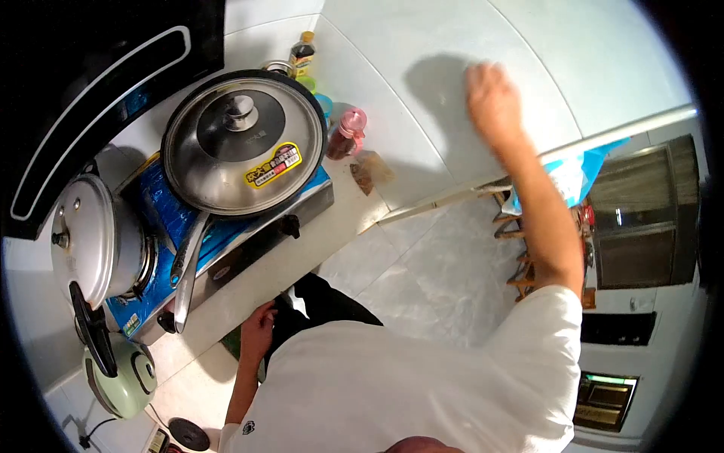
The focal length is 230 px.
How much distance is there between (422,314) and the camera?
5.329ft

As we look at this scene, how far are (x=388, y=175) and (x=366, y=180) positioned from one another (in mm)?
101

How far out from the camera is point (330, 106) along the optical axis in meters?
0.590

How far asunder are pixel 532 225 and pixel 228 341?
28.76 inches

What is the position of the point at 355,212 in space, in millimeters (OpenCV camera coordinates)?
(-16, -64, 695)

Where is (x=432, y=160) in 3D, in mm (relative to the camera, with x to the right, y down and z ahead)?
(159, -165, 484)

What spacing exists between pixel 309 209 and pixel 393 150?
266mm

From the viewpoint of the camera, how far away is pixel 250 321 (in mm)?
451

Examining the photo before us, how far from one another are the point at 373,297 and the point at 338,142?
108.4 cm

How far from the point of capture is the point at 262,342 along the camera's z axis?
1.419ft

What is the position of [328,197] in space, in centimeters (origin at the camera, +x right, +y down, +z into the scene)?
(-8.6, -9.5, 60.0)

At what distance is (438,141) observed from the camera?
0.450 meters

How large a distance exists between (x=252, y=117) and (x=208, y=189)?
156 millimetres

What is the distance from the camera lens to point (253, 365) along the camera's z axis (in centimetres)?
39.2

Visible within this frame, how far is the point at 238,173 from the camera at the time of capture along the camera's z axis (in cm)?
40.0

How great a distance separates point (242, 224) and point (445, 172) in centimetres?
46.2

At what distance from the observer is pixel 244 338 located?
1.400 ft

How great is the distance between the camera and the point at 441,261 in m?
1.695
